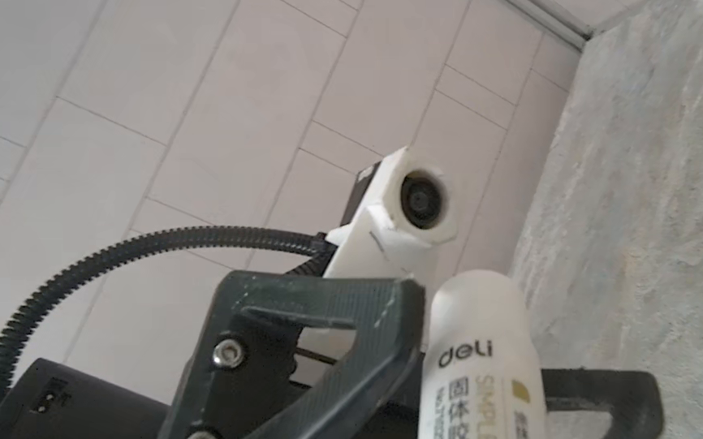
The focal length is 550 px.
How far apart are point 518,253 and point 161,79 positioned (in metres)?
0.475

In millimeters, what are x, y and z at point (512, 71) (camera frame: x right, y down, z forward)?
(240, -204, 771)

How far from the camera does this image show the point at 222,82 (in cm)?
71.5

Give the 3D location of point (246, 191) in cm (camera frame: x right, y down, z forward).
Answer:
(-11.8, -3.2, 71.9)

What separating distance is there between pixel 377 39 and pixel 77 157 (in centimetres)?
36.9

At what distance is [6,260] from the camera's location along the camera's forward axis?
2.238ft

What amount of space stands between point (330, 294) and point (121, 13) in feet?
2.177

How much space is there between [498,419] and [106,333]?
26.46 inches

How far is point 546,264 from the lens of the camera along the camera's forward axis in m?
0.610

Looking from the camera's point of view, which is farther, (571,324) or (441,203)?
(571,324)

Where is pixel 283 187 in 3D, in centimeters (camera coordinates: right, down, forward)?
(-7.6, -3.7, 72.5)

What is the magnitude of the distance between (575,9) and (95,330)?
71.6 cm

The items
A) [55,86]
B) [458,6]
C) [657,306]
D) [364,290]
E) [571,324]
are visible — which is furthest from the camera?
[458,6]

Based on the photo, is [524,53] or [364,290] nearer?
[364,290]

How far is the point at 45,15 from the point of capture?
27.01 inches

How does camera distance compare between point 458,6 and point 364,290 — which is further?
point 458,6

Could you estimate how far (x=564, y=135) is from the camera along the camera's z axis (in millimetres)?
686

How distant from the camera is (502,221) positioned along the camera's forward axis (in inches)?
30.26

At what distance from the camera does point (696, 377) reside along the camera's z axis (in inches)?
14.00

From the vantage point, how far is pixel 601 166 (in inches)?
22.58

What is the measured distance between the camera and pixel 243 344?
154 mm

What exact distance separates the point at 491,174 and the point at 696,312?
1.365ft

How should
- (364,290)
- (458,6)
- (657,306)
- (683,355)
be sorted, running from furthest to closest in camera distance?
1. (458,6)
2. (657,306)
3. (683,355)
4. (364,290)
